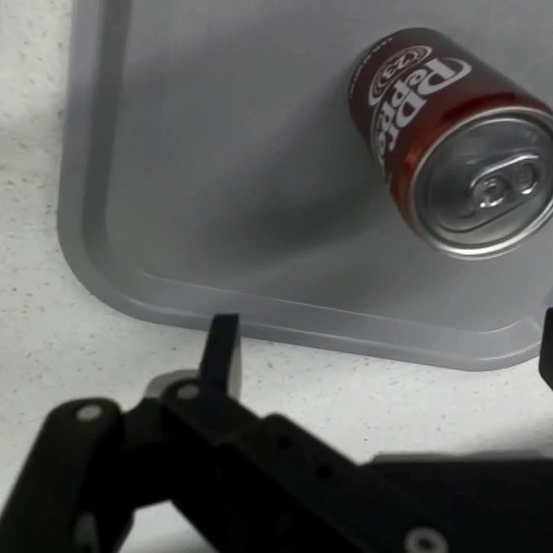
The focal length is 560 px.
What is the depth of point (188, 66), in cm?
25.1
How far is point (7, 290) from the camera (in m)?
0.31
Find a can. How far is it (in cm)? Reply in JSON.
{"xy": [470, 147], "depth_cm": 17.3}
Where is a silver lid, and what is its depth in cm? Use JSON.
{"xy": [494, 179], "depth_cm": 17.9}
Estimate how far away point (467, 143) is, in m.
0.17
